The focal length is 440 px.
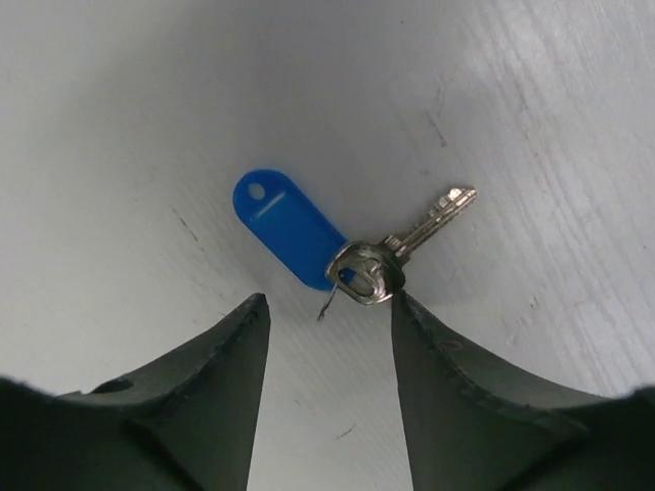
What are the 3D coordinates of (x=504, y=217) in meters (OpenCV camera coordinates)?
(0.053, -0.008, 0.133)

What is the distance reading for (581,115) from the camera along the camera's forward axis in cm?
11.6

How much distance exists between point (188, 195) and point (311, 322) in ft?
0.206

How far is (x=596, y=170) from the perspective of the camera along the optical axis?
0.122 metres

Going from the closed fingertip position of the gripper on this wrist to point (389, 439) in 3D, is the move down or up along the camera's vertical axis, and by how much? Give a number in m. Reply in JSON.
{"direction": "down", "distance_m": 0.064}

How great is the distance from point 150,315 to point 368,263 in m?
0.092

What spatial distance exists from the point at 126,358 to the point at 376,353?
0.109 metres

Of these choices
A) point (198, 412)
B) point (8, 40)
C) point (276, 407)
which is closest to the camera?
point (198, 412)

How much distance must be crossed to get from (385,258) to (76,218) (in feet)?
0.366

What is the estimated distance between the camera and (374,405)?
17.9cm

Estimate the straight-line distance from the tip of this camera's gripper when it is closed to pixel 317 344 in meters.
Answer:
0.027

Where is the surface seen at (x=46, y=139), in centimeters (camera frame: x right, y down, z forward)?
(-9.3, -3.5, 14.7)

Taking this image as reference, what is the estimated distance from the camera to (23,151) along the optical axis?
151mm

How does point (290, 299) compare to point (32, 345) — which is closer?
point (290, 299)

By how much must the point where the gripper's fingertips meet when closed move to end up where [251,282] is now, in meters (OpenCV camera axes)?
(-0.028, -0.006, 0.011)

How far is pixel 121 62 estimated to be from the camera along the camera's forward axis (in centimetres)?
13.0

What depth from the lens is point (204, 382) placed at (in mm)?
76

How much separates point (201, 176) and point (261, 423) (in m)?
0.115

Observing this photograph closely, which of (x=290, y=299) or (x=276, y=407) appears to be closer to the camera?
(x=290, y=299)

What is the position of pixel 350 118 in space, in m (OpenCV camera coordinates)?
(0.007, -0.036, 0.127)

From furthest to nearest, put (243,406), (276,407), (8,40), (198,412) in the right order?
1. (276,407)
2. (8,40)
3. (243,406)
4. (198,412)

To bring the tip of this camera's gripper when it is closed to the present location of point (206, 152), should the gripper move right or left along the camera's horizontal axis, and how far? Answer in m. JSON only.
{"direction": "left", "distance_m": 0.039}

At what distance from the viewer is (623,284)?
0.136 m

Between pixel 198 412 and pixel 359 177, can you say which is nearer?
pixel 198 412

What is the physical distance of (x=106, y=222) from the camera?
0.158m

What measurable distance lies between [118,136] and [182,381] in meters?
0.097

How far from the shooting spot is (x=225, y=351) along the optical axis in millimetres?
92
